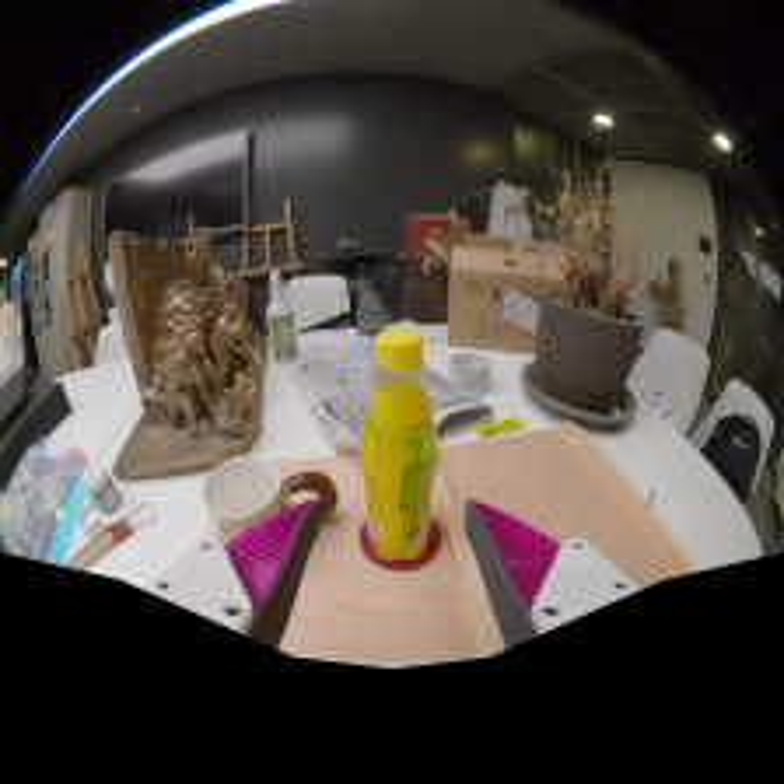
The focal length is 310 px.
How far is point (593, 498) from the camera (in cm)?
33.5
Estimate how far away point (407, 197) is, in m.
2.057
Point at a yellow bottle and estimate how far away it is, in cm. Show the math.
Position in the image: (397, 446)
Opposite edges: (362, 444), (435, 444)
Span in pixels = 435 - 362 = 73 px
Physical span ≈ 5.3 cm
Distance = focal length × physical span / span in pixels = 310 × 5.3 / 73 = 22.5 cm
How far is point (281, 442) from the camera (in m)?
0.465
